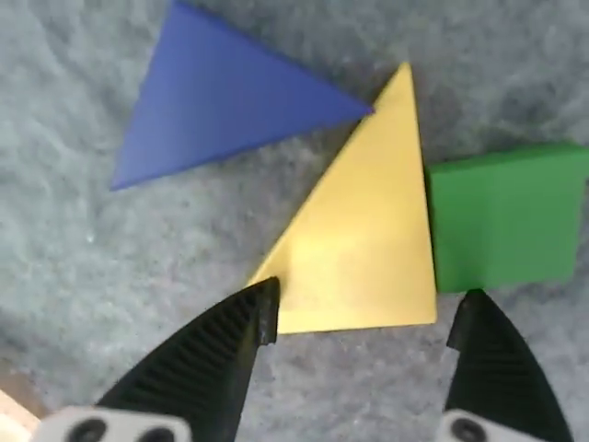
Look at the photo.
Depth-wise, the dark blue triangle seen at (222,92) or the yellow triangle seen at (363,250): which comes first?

the dark blue triangle

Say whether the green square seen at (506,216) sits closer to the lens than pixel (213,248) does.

yep

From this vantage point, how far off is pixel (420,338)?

about 13.2 centimetres

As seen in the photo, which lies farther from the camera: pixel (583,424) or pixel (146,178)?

pixel (583,424)

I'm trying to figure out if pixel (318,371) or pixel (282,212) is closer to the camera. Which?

pixel (282,212)

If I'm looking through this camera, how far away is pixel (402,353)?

about 13.5 centimetres

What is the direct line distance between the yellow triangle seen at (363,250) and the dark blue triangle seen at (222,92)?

about 5.4 centimetres

